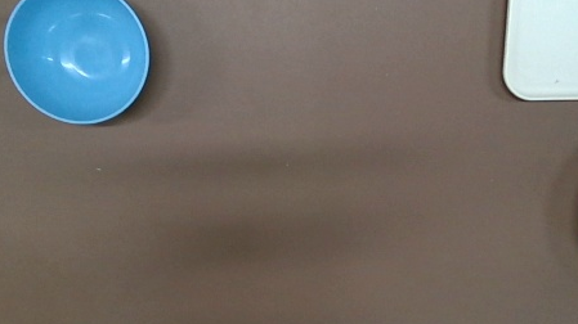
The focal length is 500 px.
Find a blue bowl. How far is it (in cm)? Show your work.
Position in the image: (75, 45)
Edge pixels: (5, 51), (148, 51)
Span in pixels = 148 - 5 = 143 px
Actual span ~ 13.0 cm
Distance from the camera = focal length * actual span / span in pixels = 500 * 13.0 / 143 = 45.5 cm
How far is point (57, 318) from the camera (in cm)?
57.8
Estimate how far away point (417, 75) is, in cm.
53.7
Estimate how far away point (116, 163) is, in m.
0.543
